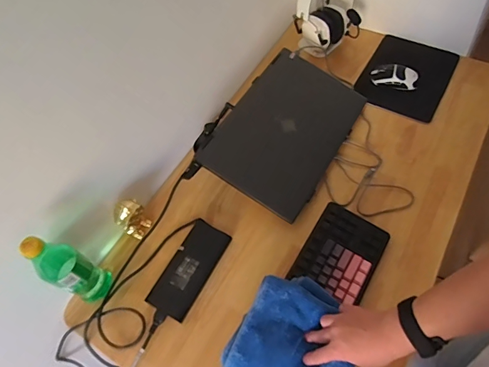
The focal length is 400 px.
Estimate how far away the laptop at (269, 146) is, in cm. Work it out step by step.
Opposite edges: (320, 69), (240, 193)
True size ~ 34.1 cm
Size in pixels = sqrt((320 - 240)**2 + (193 - 69)**2) = 148 px
Distance = focal length * true size / size in pixels = 400 * 34.1 / 148 = 92.2 cm
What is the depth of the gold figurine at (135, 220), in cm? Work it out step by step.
Opposite edges: (117, 203), (147, 233)
True size ~ 8.8 cm
Size in pixels = sqrt((147 - 117)**2 + (233 - 203)**2) = 42 px
Distance = focal length * true size / size in pixels = 400 * 8.8 / 42 = 83.8 cm
